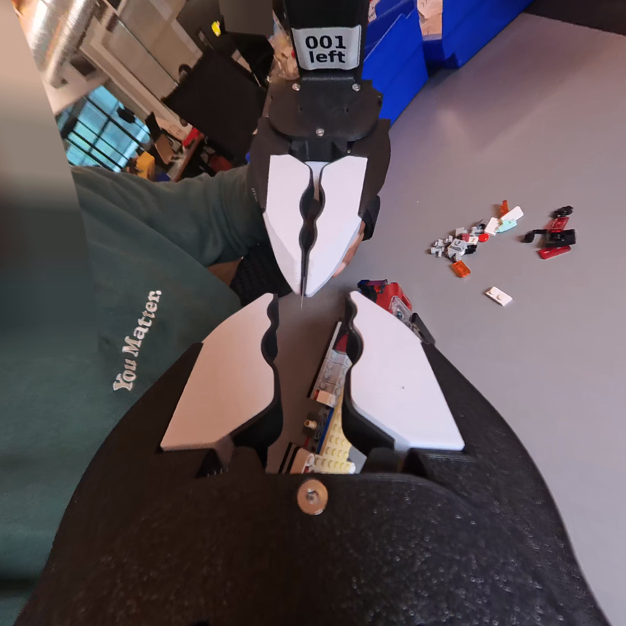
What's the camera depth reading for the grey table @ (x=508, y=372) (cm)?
18.4 centimetres, roughly.
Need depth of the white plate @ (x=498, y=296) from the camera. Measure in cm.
Its depth is about 20.7 centimetres.
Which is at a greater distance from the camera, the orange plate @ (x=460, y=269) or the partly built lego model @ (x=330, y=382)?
the orange plate
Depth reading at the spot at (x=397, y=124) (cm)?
I'd estimate 43.1 centimetres.
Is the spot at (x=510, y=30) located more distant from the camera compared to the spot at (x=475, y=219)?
Yes.
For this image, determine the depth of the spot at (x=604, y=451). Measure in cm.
14.2 centimetres.
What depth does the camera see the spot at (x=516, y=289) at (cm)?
20.6 centimetres or so.
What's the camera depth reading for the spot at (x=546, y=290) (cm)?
I'd say 19.3 centimetres.
